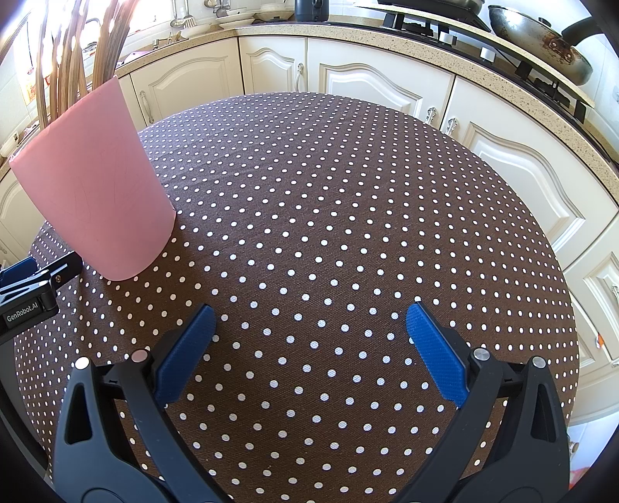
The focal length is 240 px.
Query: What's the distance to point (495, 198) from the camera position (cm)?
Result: 17.9 centimetres
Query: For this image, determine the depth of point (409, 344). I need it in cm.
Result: 11.1 centimetres
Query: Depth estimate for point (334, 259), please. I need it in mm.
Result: 141 millimetres
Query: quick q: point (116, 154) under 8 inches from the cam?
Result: yes
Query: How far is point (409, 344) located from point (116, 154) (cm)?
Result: 18.0 centimetres
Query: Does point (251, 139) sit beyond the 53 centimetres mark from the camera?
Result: no
